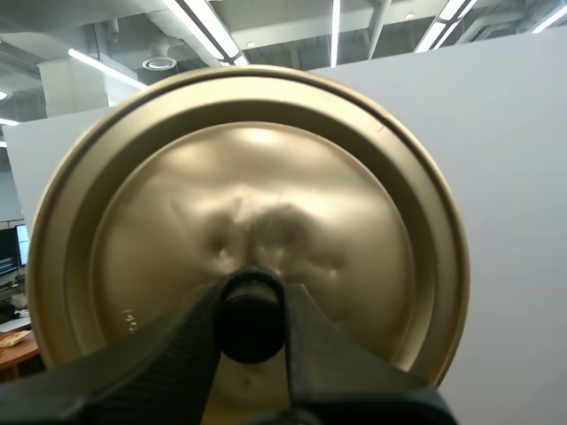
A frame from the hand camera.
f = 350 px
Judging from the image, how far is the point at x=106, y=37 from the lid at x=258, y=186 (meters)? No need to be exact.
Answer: About 3.92 m apart.
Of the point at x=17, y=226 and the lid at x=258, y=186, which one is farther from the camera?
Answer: The point at x=17, y=226 is the farther one.
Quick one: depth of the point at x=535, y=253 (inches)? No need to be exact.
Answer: Looks like 18 in.
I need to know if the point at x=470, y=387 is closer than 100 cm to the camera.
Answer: Yes.
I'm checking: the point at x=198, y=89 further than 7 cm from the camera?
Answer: Yes.
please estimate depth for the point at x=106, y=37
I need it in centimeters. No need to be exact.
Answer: Estimated at 325 cm.
